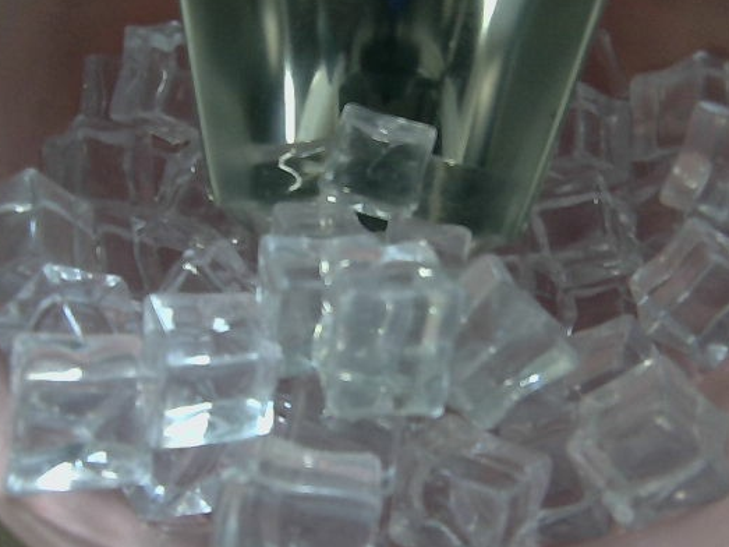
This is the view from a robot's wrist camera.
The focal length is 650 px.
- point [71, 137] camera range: 16.9 centimeters
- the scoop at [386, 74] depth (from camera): 12.8 centimeters
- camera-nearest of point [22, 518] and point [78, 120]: point [22, 518]
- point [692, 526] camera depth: 10.2 centimeters
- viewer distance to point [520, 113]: 13.3 centimeters
